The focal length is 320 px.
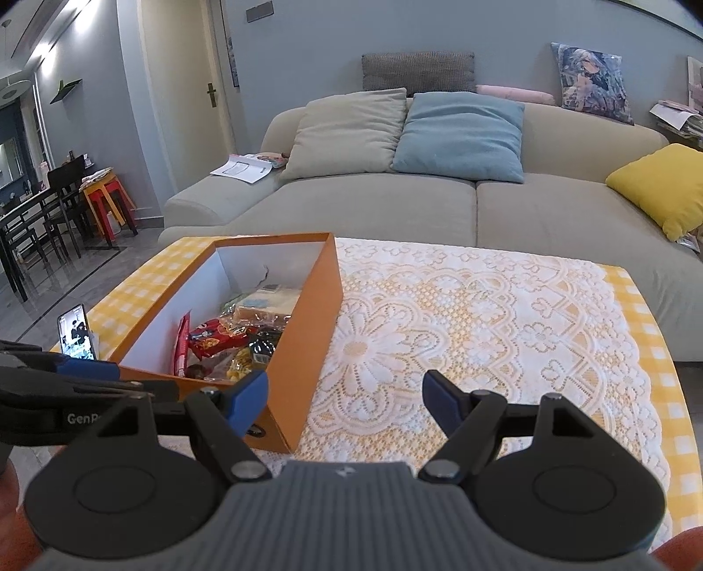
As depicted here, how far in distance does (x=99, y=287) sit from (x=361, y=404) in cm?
204.6

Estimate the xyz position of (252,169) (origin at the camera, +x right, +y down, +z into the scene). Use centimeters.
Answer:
(-35.9, -49.5, 117.1)

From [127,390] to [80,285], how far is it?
7.791 feet

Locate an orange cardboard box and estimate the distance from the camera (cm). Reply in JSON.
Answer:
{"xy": [303, 352], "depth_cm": 35.0}

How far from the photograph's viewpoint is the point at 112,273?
5.847 ft

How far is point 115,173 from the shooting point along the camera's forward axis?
2.130m

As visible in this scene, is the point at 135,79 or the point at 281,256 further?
the point at 135,79

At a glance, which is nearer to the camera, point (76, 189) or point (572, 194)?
point (572, 194)

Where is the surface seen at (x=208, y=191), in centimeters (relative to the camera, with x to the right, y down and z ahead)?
(-47.4, -36.8, 103.0)

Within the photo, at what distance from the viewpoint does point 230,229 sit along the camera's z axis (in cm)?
89.4

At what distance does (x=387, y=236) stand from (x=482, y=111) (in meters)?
0.674

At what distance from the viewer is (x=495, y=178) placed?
887 mm

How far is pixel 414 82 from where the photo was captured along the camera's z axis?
3.677 ft

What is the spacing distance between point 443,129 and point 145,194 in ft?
7.368

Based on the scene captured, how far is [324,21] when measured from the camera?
3.751ft

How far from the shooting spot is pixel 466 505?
4.5 cm

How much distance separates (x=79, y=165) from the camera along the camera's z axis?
201.1 centimetres

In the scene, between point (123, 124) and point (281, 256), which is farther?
point (123, 124)
